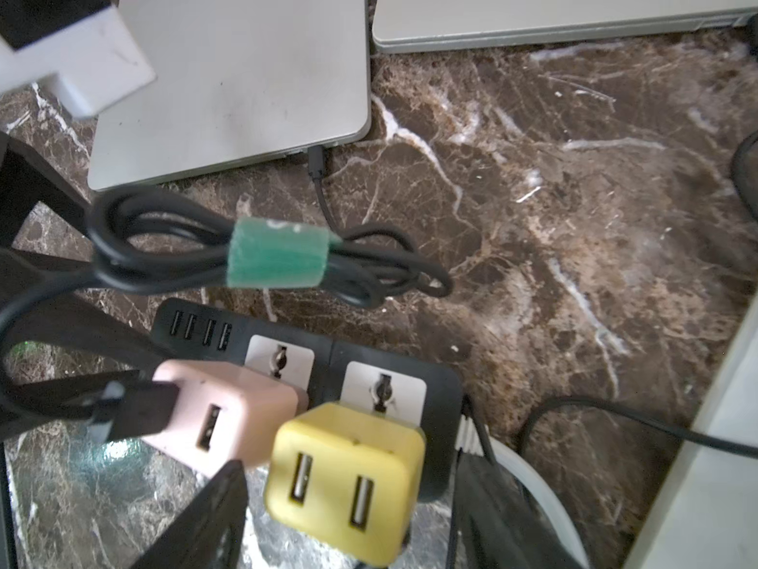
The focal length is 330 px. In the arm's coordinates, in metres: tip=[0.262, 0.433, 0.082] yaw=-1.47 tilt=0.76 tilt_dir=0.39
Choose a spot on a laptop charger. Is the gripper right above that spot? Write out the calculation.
Laptop charger: at (347, 457)
Going straight down, the gripper lands at: (354, 476)
Error right in the image ≈ 0.000 m
Error up in the image ≈ 0.006 m
Image right, in the arm's axes = (cos(yaw), sin(yaw)) = (cos(-1.47), sin(-1.47)) = (0.101, -0.995)
Image up, in the arm's axes = (-sin(yaw), cos(yaw)) = (0.995, 0.101)
Move = error right × image right + error up × image up = 0.000 × (0.101, -0.995) + 0.006 × (0.995, 0.101) = (0.006, 0.001) m
New position = tip + move = (0.262, 0.433) + (0.006, 0.001) = (0.268, 0.434) m
Distance to move = √(0.006² + 0.001²) = 0.006 m
Lined up (within 0.02 m)? 0.006 < 0.02, so yes
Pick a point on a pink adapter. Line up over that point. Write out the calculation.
Pink adapter: at (234, 407)
Going straight down, the gripper lands at: (354, 476)
Error right in the image ≈ -0.036 m
Error up in the image ≈ 0.018 m
Image right, in the arm's axes = (cos(yaw), sin(yaw)) = (cos(-1.47), sin(-1.47)) = (0.101, -0.995)
Image up, in the arm's axes = (-sin(yaw), cos(yaw)) = (0.995, 0.101)
Move = error right × image right + error up × image up = -0.036 × (0.101, -0.995) + 0.018 × (0.995, 0.101) = (0.014, 0.038) m
New position = tip + move = (0.262, 0.433) + (0.014, 0.038) = (0.276, 0.471) m
Distance to move = √(0.014² + 0.038²) = 0.040 m
Lined up already (within 0.02 m)? 0.040 ≥ 0.02, so no
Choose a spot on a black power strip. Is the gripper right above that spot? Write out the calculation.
Black power strip: at (201, 332)
Going straight down, the gripper lands at: (354, 476)
Error right in the image ≈ -0.089 m
Error up in the image ≈ 0.046 m
Image right, in the arm's axes = (cos(yaw), sin(yaw)) = (cos(-1.47), sin(-1.47)) = (0.101, -0.995)
Image up, in the arm's axes = (-sin(yaw), cos(yaw)) = (0.995, 0.101)
Move = error right × image right + error up × image up = -0.089 × (0.101, -0.995) + 0.046 × (0.995, 0.101) = (0.037, 0.093) m
New position = tip + move = (0.262, 0.433) + (0.037, 0.093) = (0.299, 0.526) m
Distance to move = √(0.037² + 0.093²) = 0.100 m
Lined up (within 0.02 m)? 0.100 ≥ 0.02, so no
